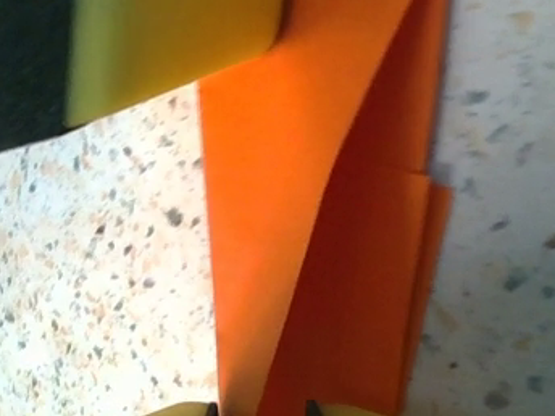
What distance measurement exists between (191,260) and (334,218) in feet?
0.11

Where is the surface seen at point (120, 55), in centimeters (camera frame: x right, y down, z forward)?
(-1.7, -1.7, 6.8)

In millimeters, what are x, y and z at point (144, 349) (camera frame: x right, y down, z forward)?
(-27, 29, 128)

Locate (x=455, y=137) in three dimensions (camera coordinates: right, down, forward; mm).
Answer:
(23, -9, 83)

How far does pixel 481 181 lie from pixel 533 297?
16 mm

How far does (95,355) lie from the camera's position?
13.9 centimetres

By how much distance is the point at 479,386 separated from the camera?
8.6cm

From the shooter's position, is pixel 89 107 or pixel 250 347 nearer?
pixel 89 107

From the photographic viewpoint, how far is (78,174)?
0.440 ft

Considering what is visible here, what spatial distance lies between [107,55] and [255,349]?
5.6 cm

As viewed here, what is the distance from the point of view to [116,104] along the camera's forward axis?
6.9cm

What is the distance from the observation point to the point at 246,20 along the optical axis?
0.09 m

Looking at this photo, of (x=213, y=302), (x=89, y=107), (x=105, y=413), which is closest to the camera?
(x=89, y=107)

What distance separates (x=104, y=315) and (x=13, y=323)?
0.04m

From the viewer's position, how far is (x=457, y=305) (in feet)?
0.28

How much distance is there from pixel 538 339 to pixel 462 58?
0.120ft

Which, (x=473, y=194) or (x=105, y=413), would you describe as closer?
(x=473, y=194)

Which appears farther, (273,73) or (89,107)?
(273,73)

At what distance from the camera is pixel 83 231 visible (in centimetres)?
13.6

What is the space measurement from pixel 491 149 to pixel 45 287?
0.359 feet

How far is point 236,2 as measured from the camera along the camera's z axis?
8.2 centimetres

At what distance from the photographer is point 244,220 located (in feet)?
0.34

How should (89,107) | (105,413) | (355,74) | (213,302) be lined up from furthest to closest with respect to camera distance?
(105,413)
(213,302)
(355,74)
(89,107)
